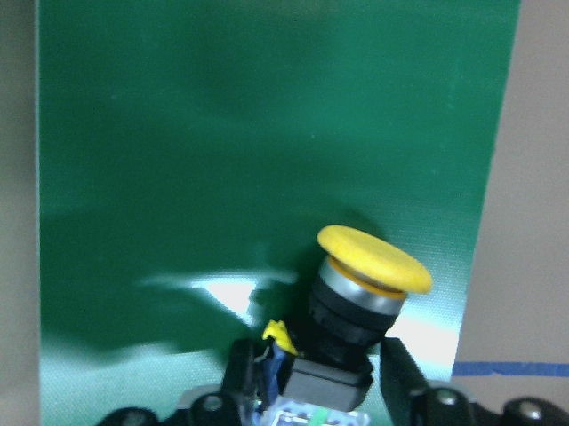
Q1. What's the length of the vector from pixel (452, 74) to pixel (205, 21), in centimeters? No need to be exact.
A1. 8cm

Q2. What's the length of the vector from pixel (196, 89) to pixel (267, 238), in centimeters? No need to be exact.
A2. 5cm

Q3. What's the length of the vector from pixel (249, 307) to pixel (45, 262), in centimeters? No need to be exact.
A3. 7cm

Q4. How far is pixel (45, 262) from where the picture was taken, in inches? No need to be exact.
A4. 5in

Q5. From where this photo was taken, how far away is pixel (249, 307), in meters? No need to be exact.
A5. 0.14m

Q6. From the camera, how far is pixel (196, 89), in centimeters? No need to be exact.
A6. 12cm

